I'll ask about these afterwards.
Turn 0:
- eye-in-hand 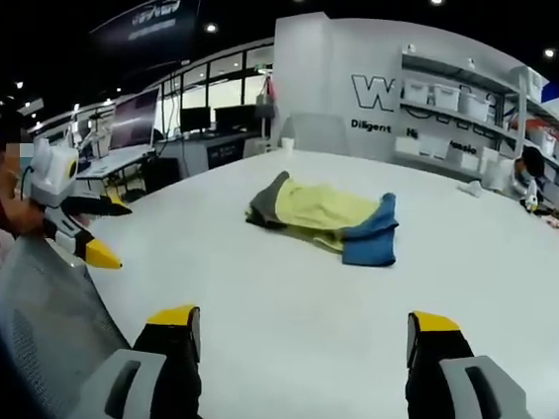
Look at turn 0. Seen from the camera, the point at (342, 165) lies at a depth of 883 mm.
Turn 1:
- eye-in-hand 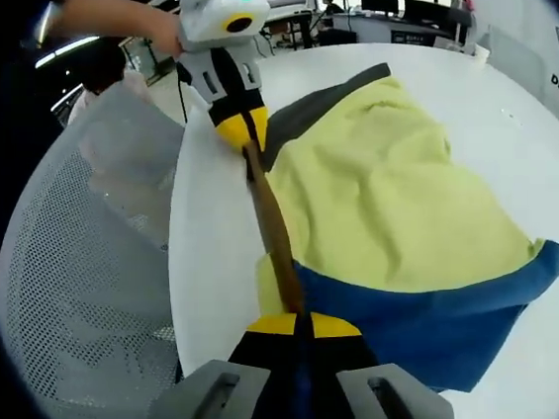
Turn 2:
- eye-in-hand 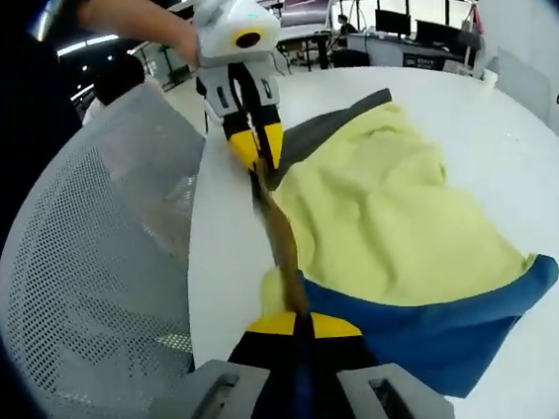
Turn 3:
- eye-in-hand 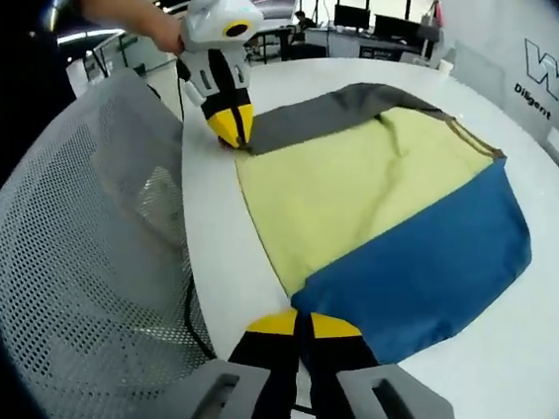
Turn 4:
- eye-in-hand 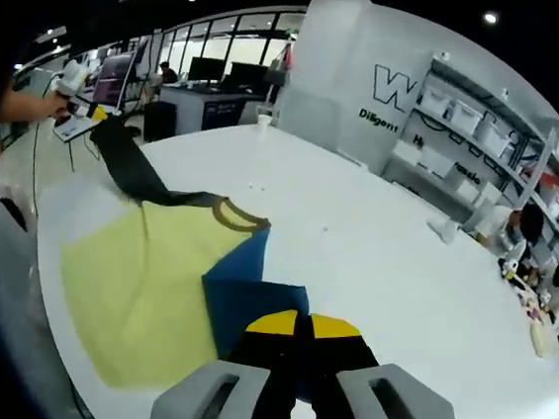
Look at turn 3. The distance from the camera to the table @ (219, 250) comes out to 167 mm.
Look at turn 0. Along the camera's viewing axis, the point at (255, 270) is 293 mm out.
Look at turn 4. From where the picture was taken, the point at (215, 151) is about 705 mm away.
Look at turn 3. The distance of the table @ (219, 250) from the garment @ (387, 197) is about 162 mm.
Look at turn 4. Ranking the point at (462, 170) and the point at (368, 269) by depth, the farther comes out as the point at (462, 170).
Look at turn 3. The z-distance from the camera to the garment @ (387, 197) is 184 mm.
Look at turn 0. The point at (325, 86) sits 2311 mm from the camera.
